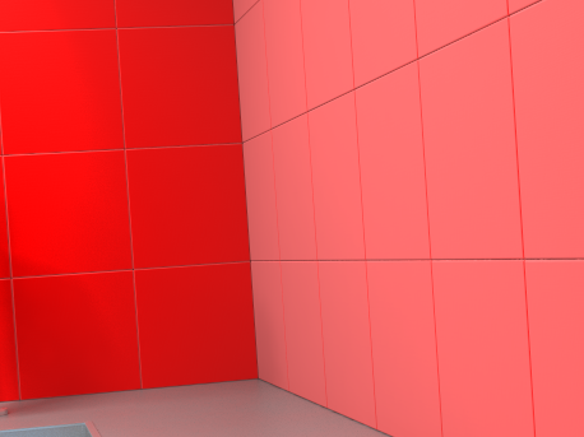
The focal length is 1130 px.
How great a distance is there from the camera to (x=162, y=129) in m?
4.70

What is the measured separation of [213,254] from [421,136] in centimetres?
201

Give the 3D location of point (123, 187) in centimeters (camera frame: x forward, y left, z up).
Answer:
(465, 70, 13)

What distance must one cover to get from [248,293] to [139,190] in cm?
63

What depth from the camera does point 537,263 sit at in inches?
90.9

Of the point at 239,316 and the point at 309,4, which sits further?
the point at 239,316

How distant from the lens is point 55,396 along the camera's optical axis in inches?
179

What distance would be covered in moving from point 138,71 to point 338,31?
1456 mm

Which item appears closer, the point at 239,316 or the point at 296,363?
the point at 296,363

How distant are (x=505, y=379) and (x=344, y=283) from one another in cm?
111

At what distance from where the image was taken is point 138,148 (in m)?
4.67

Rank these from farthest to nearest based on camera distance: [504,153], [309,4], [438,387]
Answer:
[309,4], [438,387], [504,153]

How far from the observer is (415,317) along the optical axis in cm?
297

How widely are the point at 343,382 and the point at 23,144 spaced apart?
5.82 ft

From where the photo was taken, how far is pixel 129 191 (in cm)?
465

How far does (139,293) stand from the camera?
15.2 feet

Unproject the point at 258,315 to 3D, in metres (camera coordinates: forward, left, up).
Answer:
(4.70, 0.14, -0.40)

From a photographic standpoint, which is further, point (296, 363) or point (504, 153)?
point (296, 363)

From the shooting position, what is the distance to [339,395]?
144 inches

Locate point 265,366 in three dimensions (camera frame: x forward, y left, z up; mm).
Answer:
(4623, 108, -607)

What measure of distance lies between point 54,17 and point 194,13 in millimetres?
584

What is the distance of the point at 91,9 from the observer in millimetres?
4642

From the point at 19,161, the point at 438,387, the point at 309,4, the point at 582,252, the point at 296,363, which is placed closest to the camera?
the point at 582,252
